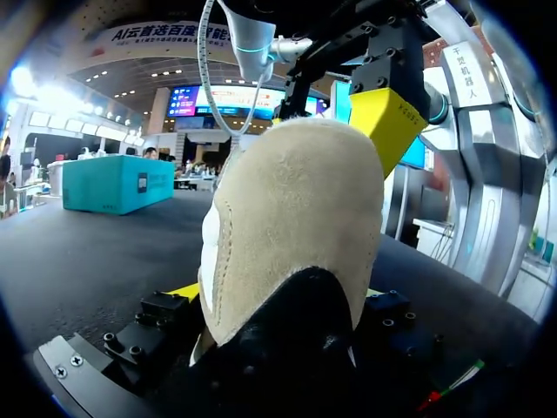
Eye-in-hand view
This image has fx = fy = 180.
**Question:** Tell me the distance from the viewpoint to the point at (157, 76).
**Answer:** Around 4400mm.

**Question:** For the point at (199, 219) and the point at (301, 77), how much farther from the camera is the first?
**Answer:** The gap is 265mm.

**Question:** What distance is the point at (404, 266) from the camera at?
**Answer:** Around 226mm.

